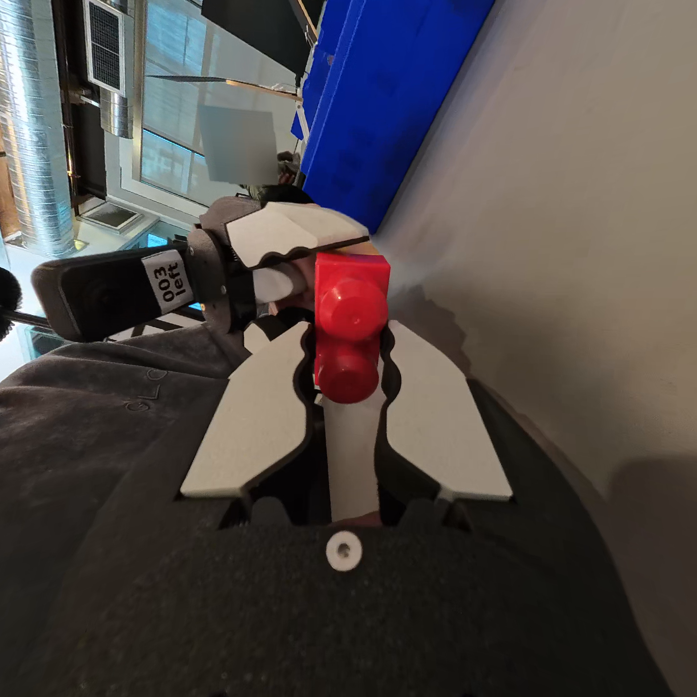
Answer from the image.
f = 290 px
From the camera's viewpoint, the closer of the spot at 615,107 and the spot at 166,56 is the spot at 615,107.
Looking at the spot at 685,257 and the spot at 116,468, the one further back is the spot at 116,468.
Of the two, the spot at 114,497 and the spot at 682,415, the one nearest the camera is the spot at 114,497.
The camera sees the spot at 600,186 at a depth of 5 inches.
The spot at 114,497 and the spot at 682,415 are 6 inches apart.
